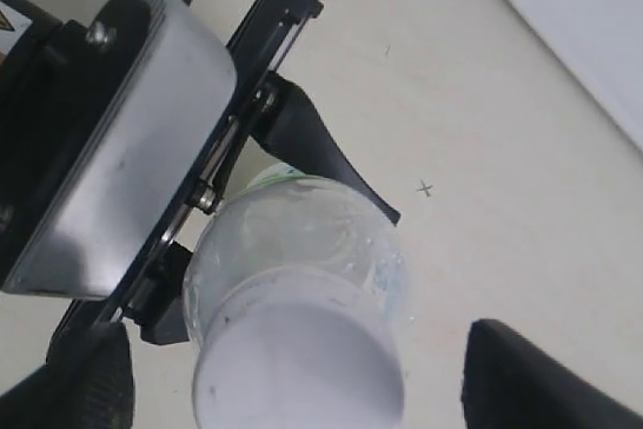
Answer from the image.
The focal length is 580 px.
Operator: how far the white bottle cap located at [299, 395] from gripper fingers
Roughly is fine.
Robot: Estimated at 1 cm.
